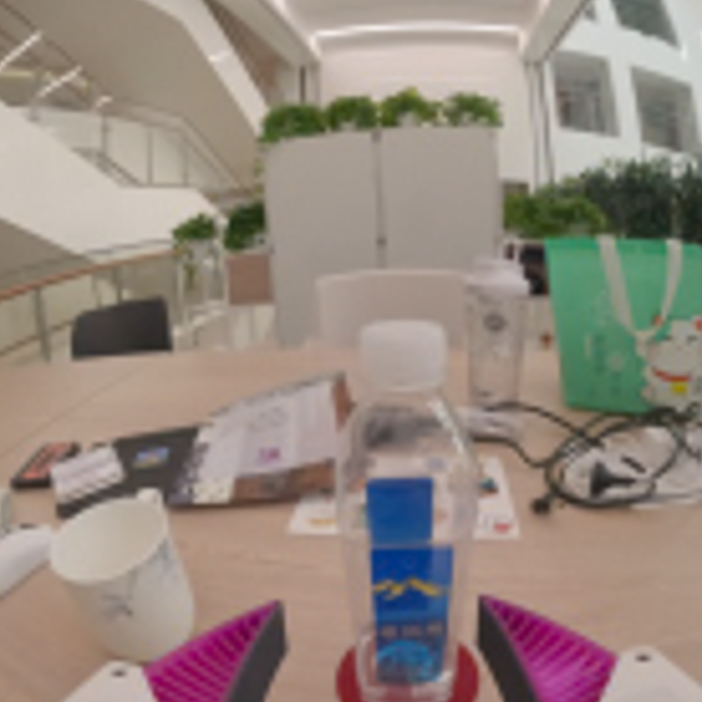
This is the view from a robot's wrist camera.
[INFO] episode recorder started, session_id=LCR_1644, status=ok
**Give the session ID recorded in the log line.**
LCR_1644

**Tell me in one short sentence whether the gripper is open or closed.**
The gripper is open.

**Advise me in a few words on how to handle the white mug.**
Keep it upright and grip gently.

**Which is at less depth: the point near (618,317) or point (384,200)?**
The point near (618,317)

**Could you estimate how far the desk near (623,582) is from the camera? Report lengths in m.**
0.26 m

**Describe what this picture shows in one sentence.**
A gripper with magenta ribbed fingers is positioned around a clear plastic bottle with a blue label on a cluttered wooden table, with a white mug, papers, cables and a green bag nearby.

